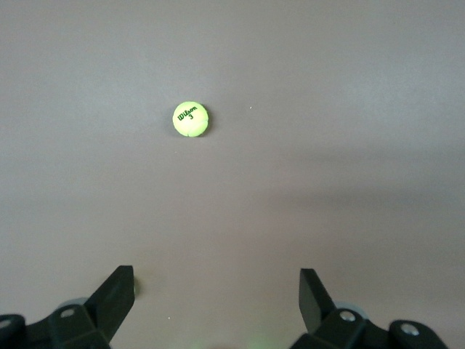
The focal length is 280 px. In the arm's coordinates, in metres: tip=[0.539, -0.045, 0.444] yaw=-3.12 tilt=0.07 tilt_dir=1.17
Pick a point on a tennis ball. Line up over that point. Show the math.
Tennis ball: at (189, 116)
Where the gripper would land: (235, 175)
Offset right in the picture ≈ -0.082 m
Offset up in the picture ≈ 0.122 m
Picture right, in the arm's axes = (cos(yaw), sin(yaw)) = (cos(-3.12), sin(-3.12)) = (-1.000, -0.022)
Picture up, in the arm's axes = (-sin(yaw), cos(yaw)) = (0.022, -1.000)
Move = offset right × picture right + offset up × picture up = -0.082 × (-1.000, -0.022) + 0.122 × (0.022, -1.000) = (0.085, -0.120) m
Goal = tip + move = (0.539, -0.045) + (0.085, -0.120) = (0.624, -0.165) m
Distance to move = √(0.085² + (-0.120)²) = 0.147 m
Already lined up (within 0.02 m)? 0.147 ≥ 0.02, so no
